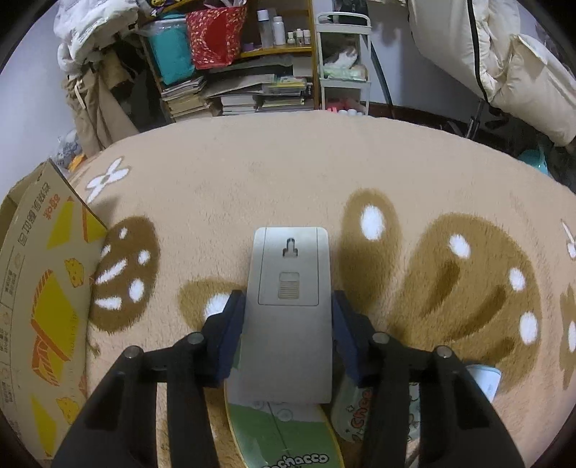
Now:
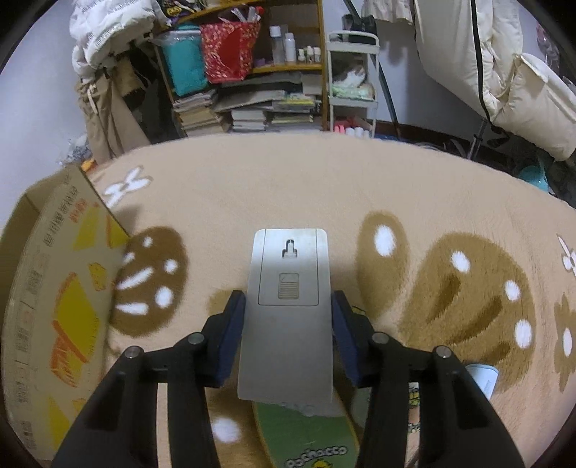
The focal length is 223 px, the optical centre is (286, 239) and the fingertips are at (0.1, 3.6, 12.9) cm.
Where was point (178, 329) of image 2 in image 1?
[150, 323]
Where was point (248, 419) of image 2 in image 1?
[221, 422]
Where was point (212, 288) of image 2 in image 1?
[184, 279]
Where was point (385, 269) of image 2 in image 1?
[372, 255]
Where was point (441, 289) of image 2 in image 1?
[438, 277]
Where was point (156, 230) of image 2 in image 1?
[132, 221]
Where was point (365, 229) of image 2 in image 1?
[351, 209]
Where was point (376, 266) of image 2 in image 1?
[362, 252]
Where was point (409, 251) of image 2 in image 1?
[400, 234]
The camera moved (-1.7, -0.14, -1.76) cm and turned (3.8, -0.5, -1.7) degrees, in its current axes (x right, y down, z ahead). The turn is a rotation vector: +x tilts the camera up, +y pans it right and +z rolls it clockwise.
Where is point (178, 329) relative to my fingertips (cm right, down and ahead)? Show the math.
In image 1: (150, 323)
Lens distortion: too large to triangulate
Depth by eye ≈ 14.4 cm
Right of the camera ≈ -8.2 cm
Down from the camera ≈ 6.8 cm
Offset = (right, down, depth) - fingertips = (-8.2, 6.8, 14.4) - (0.1, 3.6, 12.9) = (-8.3, 3.2, 1.5) cm
Between the fingers? no
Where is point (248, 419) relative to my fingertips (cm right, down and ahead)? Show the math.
In image 1: (221, 422)
Lens distortion: too large to triangulate
Depth by eye ≈ 10.6 cm
Right of the camera ≈ -2.4 cm
Down from the camera ≈ 11.6 cm
Offset = (right, down, depth) - fingertips = (-2.4, 11.6, 10.6) - (0.1, 3.6, 12.9) = (-2.5, 8.0, -2.3) cm
Between the fingers? no
